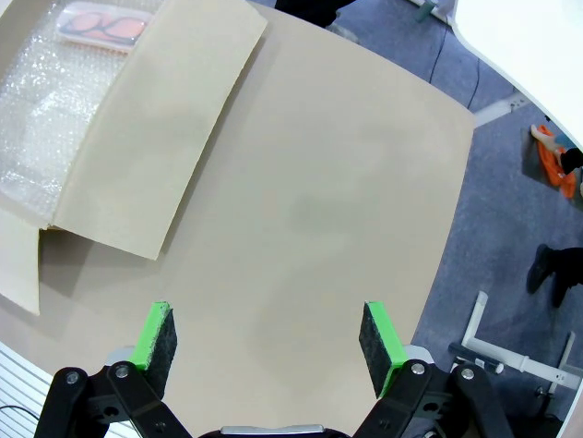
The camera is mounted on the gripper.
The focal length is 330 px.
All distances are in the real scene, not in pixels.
The distance from point (91, 54) to point (447, 48) is 170.6 cm.
The actual distance between point (505, 176) and point (203, 407) is close to 173.6 cm.
From where the picture was taken, point (203, 407) is about 36.9 cm away.
The real-world distance between point (278, 81) and point (67, 278) is approximately 37.3 cm.
